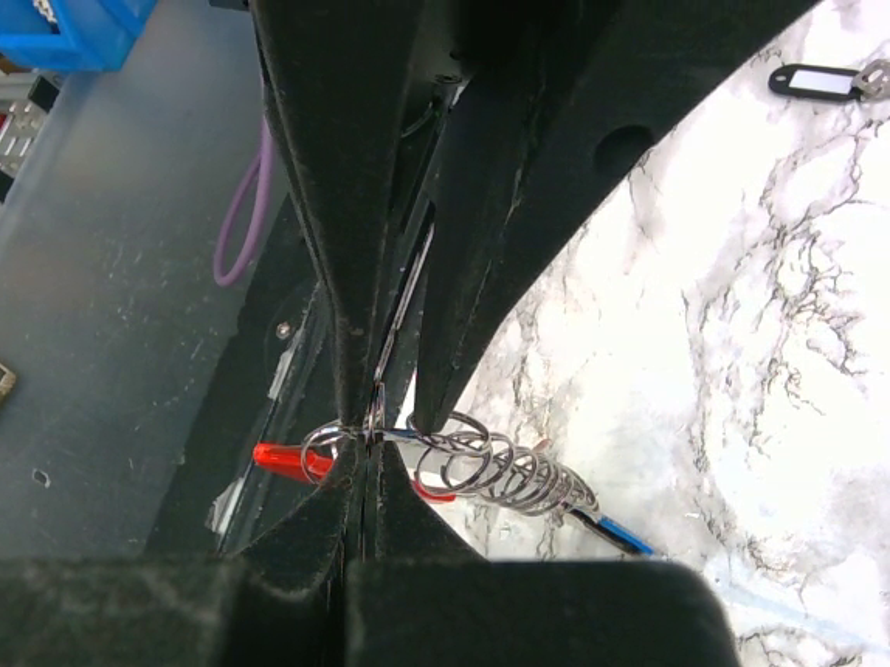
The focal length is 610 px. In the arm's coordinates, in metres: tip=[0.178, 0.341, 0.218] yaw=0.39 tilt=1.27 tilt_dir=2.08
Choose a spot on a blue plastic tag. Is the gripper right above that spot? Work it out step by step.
Blue plastic tag: at (619, 537)
Spot straight below the gripper: (373, 456)
Gap right in the picture ≈ 0.046 m
Gap up in the picture ≈ -0.002 m
Picture right, in the arm's axes = (cos(yaw), sin(yaw)) = (cos(0.39), sin(0.39)) = (0.925, 0.380)
Picture up, in the arm's axes = (-sin(yaw), cos(yaw)) = (-0.380, 0.925)
Move = gap right × picture right + gap up × picture up = 0.046 × (0.925, 0.380) + (-0.002) × (-0.380, 0.925) = (0.043, 0.016) m
New position = tip + move = (0.178, 0.341) + (0.043, 0.016) = (0.221, 0.357) m
Distance to move = √(0.043² + 0.016²) = 0.046 m
Lined up (within 0.02 m)? 0.046 ≥ 0.02, so no
